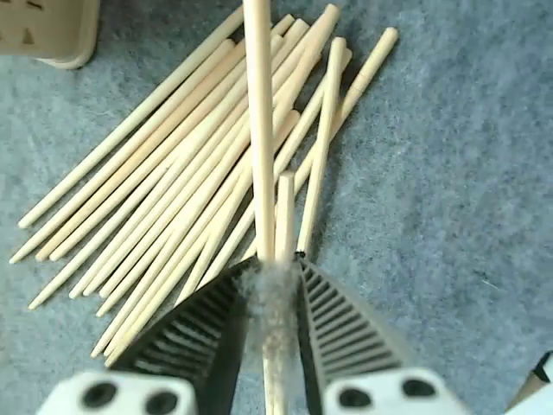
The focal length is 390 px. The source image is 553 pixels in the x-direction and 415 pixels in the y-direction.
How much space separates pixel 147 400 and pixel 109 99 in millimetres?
165

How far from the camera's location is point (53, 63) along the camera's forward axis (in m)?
0.192

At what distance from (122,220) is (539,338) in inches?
8.12

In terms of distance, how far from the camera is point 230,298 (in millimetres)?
111

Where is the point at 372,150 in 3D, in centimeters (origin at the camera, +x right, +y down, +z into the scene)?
(4.2, -2.5, 16.9)

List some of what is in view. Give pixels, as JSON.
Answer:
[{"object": "chopstick", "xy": [260, 130]}]

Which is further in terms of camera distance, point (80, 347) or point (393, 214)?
point (80, 347)

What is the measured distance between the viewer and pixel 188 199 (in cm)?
19.6

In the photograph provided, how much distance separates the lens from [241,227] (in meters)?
0.192

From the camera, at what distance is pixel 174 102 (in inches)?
7.13

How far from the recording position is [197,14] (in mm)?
172

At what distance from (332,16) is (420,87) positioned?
0.148 ft

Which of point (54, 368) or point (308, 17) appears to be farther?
point (54, 368)

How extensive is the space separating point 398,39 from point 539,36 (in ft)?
0.162

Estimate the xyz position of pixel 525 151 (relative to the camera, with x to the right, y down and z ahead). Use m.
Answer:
(0.098, -0.022, 0.153)

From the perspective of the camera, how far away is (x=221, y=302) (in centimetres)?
10.8

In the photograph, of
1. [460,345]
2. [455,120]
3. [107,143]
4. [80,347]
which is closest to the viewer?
[455,120]

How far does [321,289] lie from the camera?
0.367ft
